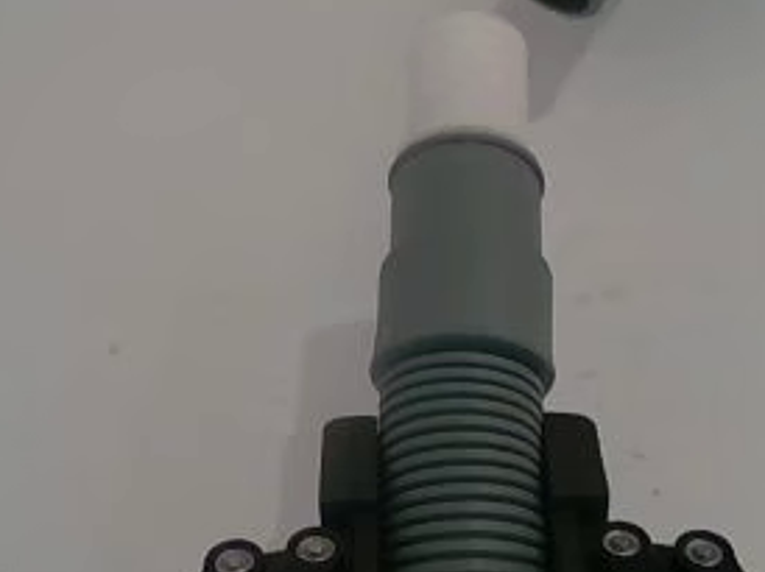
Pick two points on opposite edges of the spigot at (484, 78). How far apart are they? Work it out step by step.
Real span ≈ 1.8 cm
Endpoints: (411, 78), (526, 78)
Apparent span = 526 − 411 = 115 px
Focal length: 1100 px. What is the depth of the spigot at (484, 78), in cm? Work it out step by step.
Depth = focal length × real span ÷ apparent span = 1100 × 1.8 ÷ 115 = 17.2 cm
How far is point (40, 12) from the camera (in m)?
0.299
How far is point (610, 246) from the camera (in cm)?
23.8
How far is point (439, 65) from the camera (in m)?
0.171
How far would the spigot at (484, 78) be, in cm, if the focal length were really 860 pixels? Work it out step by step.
Depth = focal length × real span ÷ apparent span = 860 × 1.8 ÷ 115 = 13.5 cm
